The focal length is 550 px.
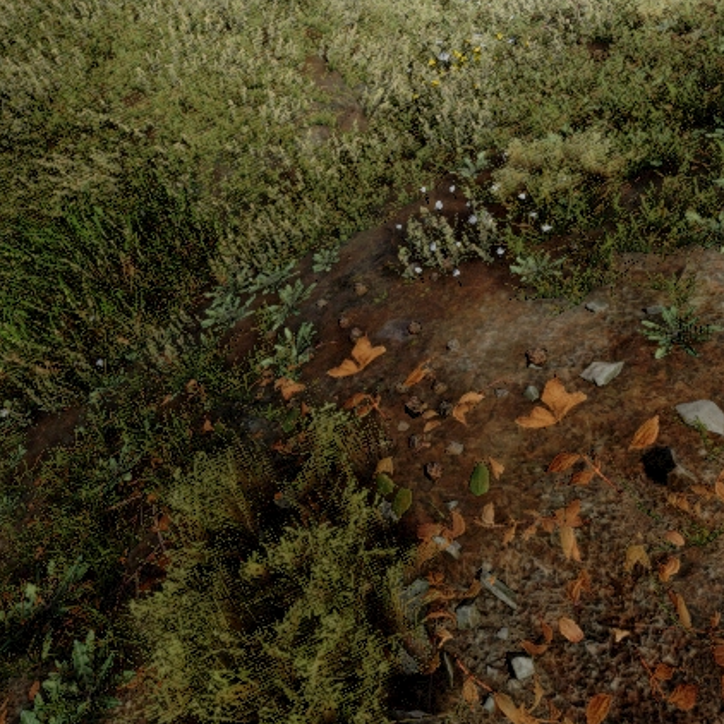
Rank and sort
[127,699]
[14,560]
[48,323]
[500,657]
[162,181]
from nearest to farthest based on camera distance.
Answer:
[500,657] → [127,699] → [14,560] → [48,323] → [162,181]

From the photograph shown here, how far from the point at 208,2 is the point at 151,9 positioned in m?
0.41

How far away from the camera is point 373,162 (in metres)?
3.38

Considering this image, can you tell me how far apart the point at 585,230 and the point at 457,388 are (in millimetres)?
930

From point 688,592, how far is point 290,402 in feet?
4.77

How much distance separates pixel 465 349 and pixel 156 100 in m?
2.82

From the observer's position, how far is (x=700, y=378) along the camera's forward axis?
1.73m

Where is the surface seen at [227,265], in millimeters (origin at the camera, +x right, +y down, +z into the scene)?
(-782, -560, 3091)

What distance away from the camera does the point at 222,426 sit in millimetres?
2318

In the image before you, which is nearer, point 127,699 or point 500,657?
point 500,657

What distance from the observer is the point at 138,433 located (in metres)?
2.48

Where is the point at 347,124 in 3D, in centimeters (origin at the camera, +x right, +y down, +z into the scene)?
(-11, -170, 385)

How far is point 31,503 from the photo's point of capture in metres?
2.46

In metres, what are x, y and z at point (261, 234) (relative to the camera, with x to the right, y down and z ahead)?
(-0.62, -0.78, 3.28)

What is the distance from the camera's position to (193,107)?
3619 millimetres

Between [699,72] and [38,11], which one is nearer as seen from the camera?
[699,72]

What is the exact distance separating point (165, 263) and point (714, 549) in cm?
316

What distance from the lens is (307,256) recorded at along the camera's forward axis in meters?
3.12

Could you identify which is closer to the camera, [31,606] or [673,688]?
[673,688]

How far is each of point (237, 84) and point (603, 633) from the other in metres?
3.79

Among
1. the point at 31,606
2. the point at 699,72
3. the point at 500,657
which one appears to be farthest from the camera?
the point at 699,72

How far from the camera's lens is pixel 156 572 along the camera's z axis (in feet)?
6.53

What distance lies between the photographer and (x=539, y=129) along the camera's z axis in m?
3.00
